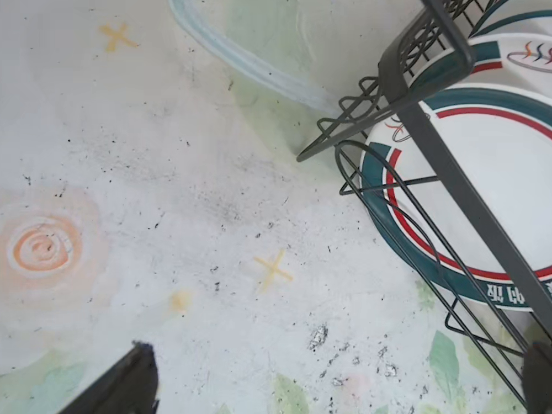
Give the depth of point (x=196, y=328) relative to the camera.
266 mm
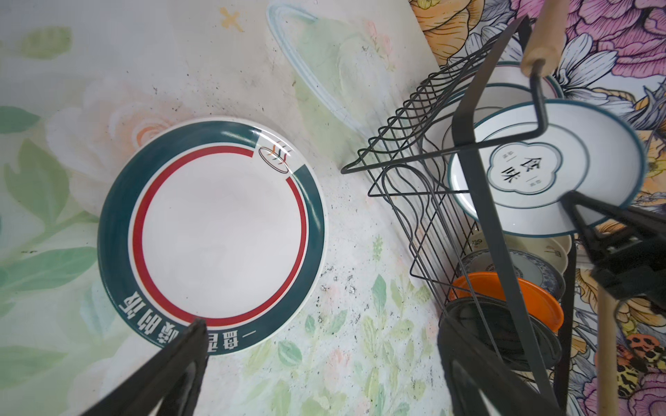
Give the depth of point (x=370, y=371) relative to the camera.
314 mm
